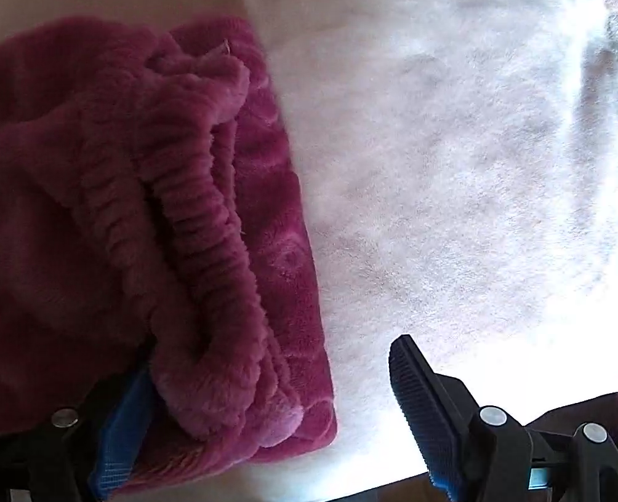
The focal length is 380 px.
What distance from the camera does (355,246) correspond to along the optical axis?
20.7cm

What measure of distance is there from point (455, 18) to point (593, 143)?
13.1 cm

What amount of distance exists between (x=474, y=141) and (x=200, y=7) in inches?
8.19

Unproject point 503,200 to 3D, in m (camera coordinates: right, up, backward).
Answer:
(0.117, 0.029, -0.206)

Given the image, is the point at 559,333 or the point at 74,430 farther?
the point at 559,333

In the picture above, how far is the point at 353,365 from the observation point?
0.675 feet

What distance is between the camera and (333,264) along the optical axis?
207mm

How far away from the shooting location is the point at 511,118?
208 millimetres

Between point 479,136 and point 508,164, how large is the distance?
0.083 ft

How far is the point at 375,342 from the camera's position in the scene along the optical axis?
0.675ft

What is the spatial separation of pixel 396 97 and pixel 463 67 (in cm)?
5.6

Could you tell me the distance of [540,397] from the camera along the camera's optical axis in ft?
0.648

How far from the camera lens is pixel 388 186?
0.206 m

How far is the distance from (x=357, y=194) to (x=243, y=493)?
0.201 m

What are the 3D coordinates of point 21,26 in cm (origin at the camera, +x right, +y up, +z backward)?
(-27.4, 22.1, -24.0)

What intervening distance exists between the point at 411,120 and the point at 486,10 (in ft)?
0.404

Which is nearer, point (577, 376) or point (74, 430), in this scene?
point (74, 430)

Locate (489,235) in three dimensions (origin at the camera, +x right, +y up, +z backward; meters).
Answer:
(0.106, 0.008, -0.205)

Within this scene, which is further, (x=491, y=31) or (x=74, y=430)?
(x=491, y=31)

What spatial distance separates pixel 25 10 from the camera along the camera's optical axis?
0.795 ft

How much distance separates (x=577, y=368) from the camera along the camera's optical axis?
0.197 metres
